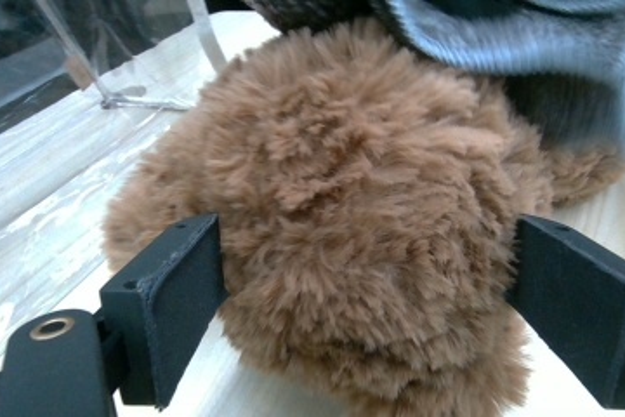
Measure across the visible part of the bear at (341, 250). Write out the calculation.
Real span: about 10.0 cm
Endpoints: (280, 373), (437, 63)
Span in pixels = sqrt((437 - 280)^2 + (373 - 63)^2) = 347 px
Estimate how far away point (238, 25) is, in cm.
50.5
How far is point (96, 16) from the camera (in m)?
0.295
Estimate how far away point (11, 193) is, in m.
0.300
